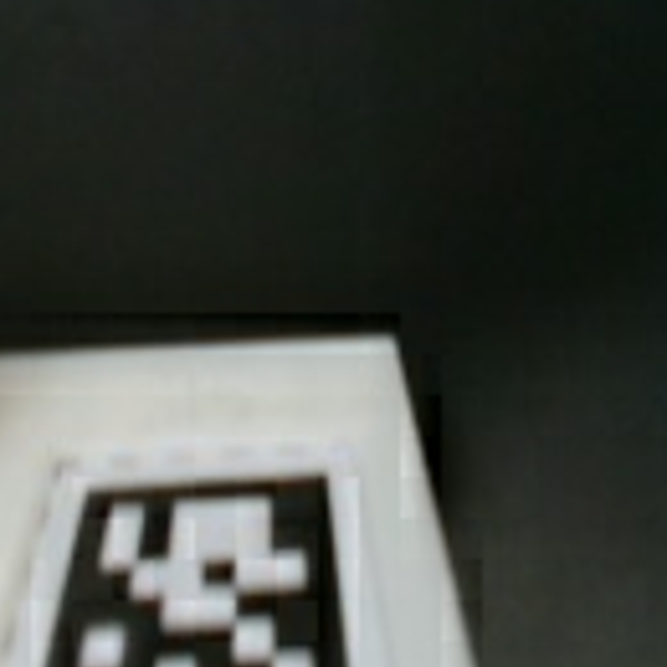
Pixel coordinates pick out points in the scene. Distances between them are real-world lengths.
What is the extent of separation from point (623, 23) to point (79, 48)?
0.057 metres

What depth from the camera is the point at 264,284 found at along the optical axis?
0.292 ft

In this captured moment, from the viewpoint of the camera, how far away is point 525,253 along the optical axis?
90 millimetres

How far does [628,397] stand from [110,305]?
58 millimetres

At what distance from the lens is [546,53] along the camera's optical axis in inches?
3.40

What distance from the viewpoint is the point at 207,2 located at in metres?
0.083

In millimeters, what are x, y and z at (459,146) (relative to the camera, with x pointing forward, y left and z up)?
(87, -13, 11)

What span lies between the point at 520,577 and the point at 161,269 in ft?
0.152

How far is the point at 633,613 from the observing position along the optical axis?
0.098 meters

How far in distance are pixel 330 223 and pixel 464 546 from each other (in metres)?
0.027

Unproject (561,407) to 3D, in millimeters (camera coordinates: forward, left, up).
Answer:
(93, -26, -5)

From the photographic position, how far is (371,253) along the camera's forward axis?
0.292ft

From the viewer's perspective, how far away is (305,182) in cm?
8.7

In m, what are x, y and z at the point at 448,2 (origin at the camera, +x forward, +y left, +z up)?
(0.085, -0.012, 0.019)

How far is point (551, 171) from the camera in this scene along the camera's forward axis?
3.48 inches

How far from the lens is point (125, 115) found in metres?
0.085

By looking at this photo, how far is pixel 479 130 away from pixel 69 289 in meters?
0.046

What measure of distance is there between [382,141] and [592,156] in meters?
0.022
